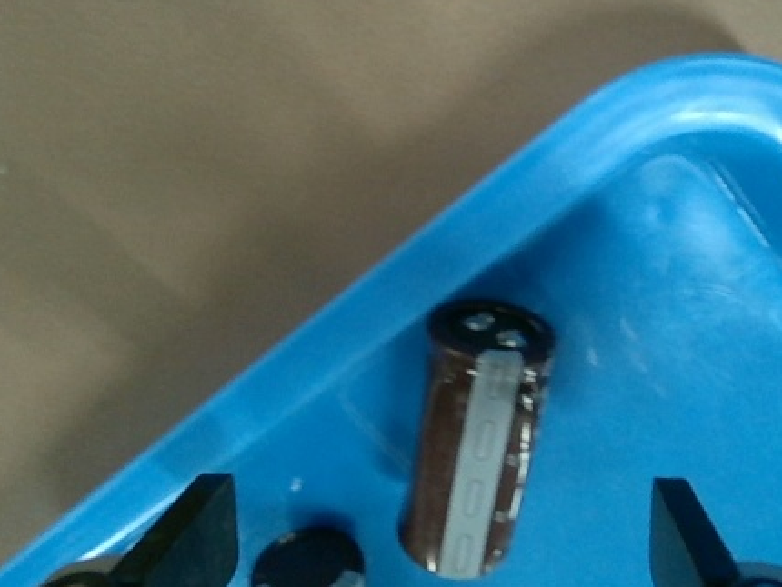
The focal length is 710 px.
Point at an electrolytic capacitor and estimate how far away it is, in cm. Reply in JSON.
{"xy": [491, 346], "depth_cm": 15.2}
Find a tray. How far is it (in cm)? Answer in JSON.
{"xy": [775, 342], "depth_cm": 17.6}
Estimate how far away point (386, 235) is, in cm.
16.8
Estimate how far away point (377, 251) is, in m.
0.170
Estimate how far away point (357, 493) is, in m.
0.194
